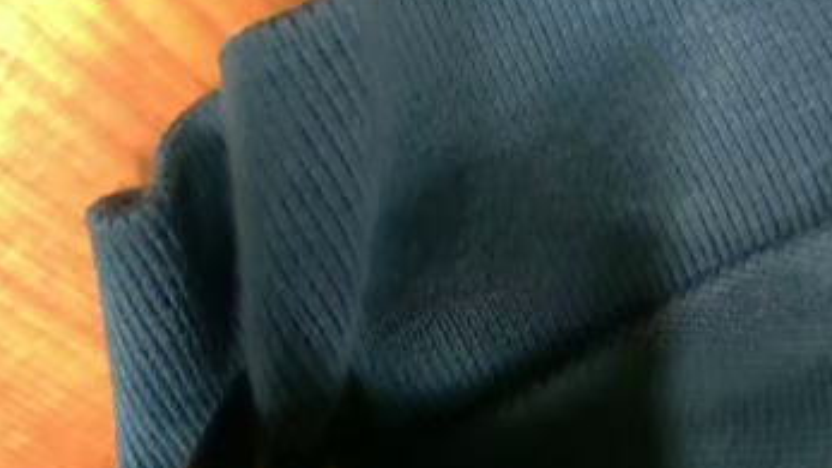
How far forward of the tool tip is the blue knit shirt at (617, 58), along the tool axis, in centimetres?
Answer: 2.2 cm.
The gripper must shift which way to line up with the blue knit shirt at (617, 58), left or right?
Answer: Right.
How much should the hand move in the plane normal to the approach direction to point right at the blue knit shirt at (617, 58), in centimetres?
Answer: Right: 4.1 cm, up: 3.7 cm.
